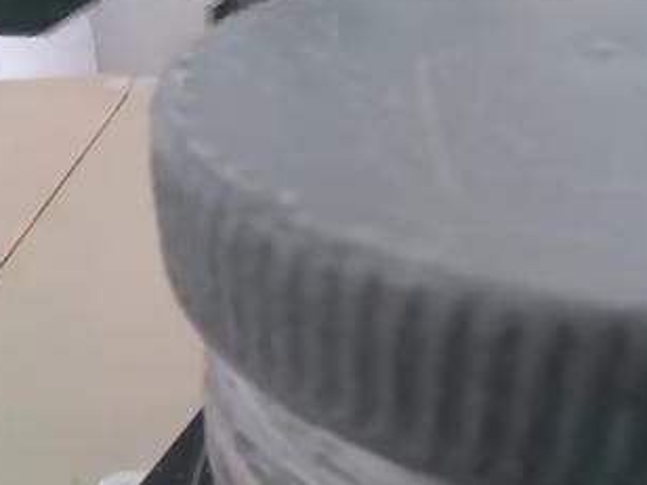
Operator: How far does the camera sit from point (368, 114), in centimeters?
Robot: 6.1 cm
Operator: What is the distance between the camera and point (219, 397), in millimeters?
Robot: 66 mm
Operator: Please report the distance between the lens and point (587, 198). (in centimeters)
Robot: 5.2 cm
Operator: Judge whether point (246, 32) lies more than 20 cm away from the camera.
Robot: No
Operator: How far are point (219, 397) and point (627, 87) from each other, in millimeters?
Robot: 40 mm
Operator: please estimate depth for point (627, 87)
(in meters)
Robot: 0.063 m
